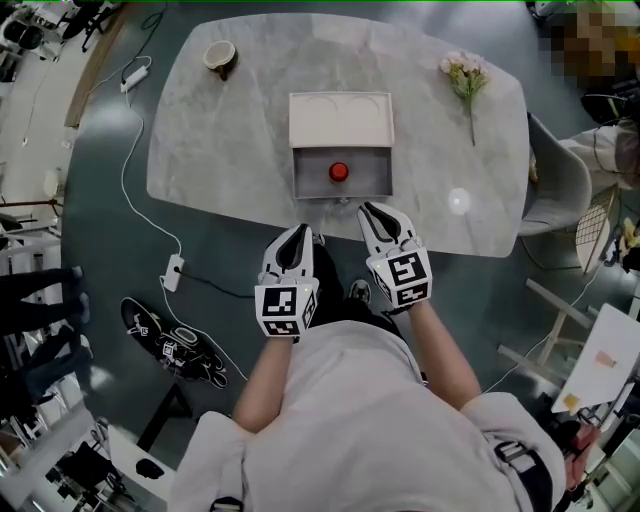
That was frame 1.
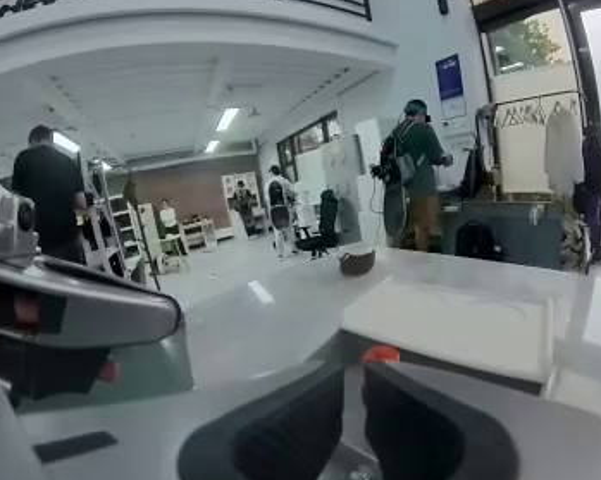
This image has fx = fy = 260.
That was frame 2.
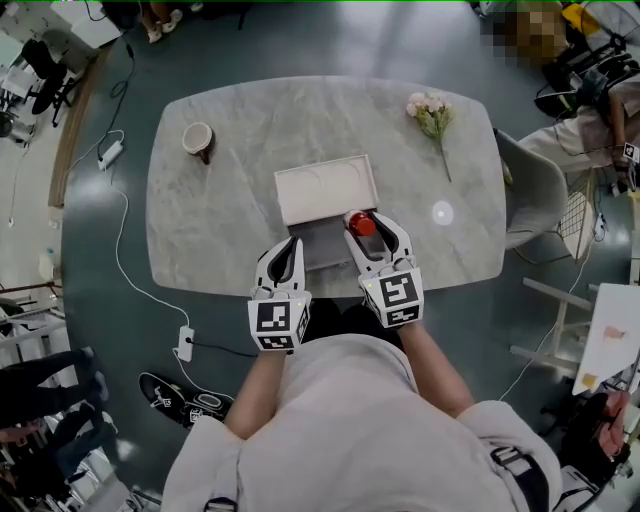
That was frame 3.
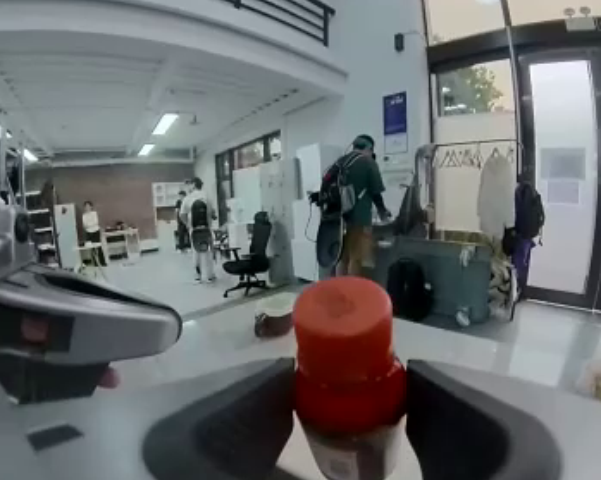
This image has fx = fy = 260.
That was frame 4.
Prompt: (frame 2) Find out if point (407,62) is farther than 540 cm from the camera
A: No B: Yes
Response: A: No

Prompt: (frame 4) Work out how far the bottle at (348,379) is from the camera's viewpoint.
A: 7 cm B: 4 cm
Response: A: 7 cm

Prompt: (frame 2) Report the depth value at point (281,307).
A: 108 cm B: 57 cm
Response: B: 57 cm

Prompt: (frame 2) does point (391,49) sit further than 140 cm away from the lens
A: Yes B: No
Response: A: Yes

